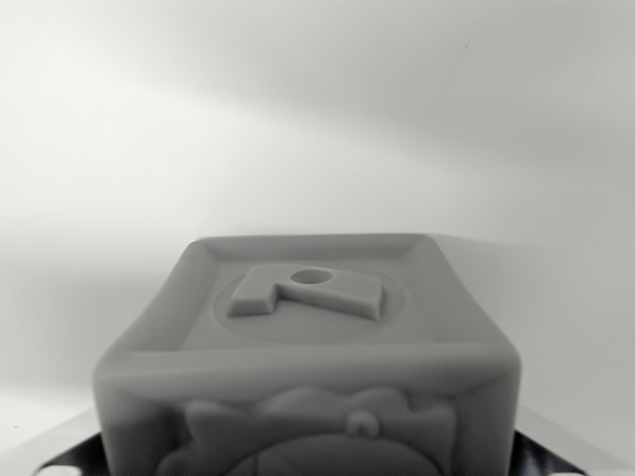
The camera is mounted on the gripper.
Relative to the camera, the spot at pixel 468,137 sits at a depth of 0.10 metres.
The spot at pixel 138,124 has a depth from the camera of 0.11 metres.
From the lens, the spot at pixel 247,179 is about 0.11 metres away.
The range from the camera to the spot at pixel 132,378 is 0.07 metres.
